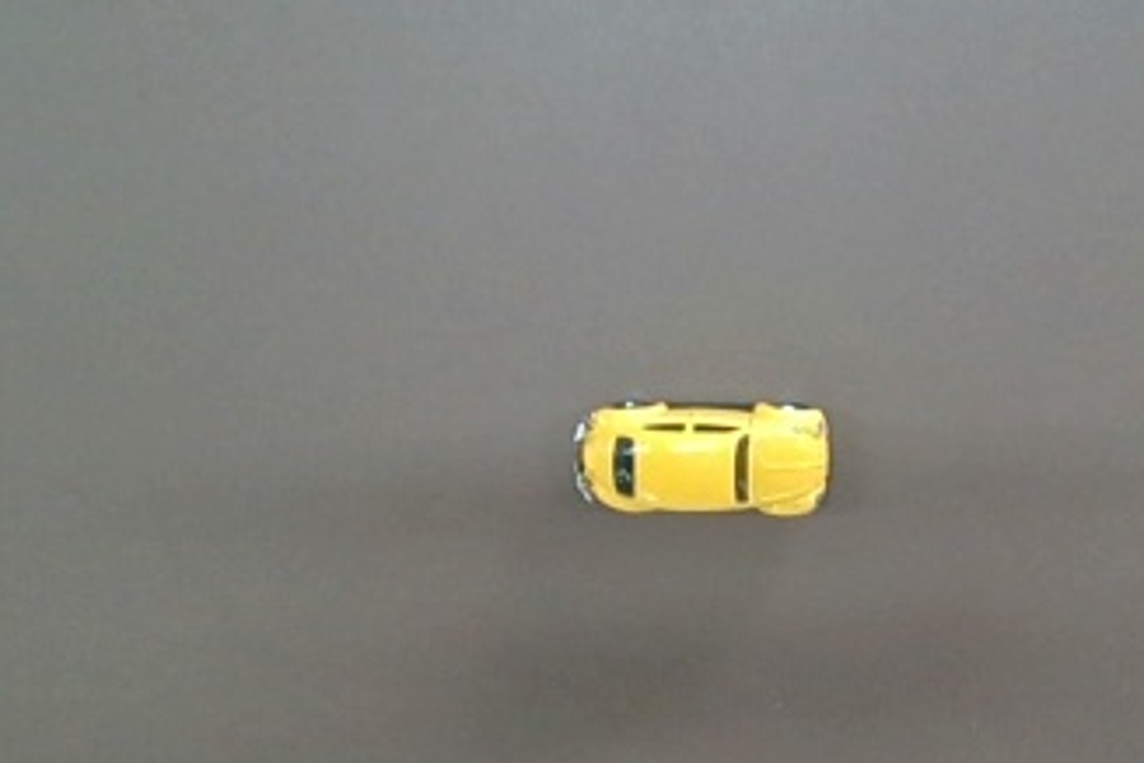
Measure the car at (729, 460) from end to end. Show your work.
Real size ~ 10.7 cm
Edge pixels: (578, 460), (830, 460)
Size in the image = 830 - 578 = 252 px
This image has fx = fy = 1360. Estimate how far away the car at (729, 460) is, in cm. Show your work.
Distance = focal length * real size / size in the image = 1360 * 10.7 / 252 = 57.7 cm
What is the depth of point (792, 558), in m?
0.611
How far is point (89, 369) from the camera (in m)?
0.592
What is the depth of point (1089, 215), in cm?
58.1
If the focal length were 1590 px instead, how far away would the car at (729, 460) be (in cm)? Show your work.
Distance = focal length * real size / size in the image = 1590 * 10.7 / 252 = 67.5 cm
